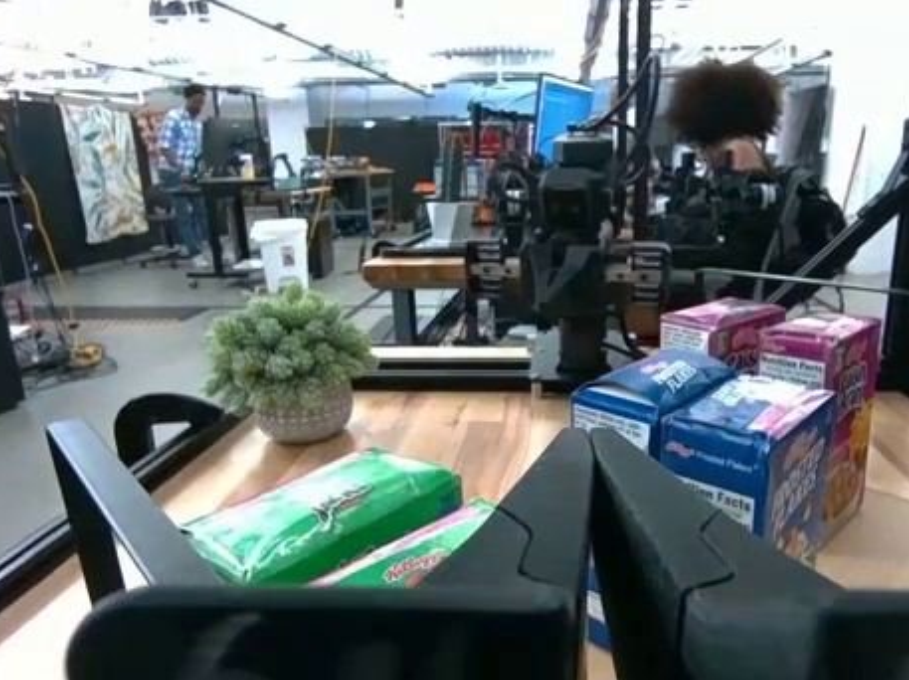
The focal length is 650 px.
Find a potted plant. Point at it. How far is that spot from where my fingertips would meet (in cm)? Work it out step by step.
Where the fingertips would meet: pixel (595, 460), depth ~ 11.0 cm
Potted plant: pixel (289, 352), depth ~ 57.4 cm
Ahead = object depth - fingertip depth = 57.4 - 11.0 = 46.4 cm
Right of the fingertips ~ -23.0 cm
Down from the fingertips ~ -1.4 cm
Distance = sqrt(ahead**2 + right**2 + down**2) = sqrt(46.4**2 + (-23.0)**2 + (-1.4)**2) = 51.8 cm
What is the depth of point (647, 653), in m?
0.071
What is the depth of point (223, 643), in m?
0.035
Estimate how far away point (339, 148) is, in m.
5.315
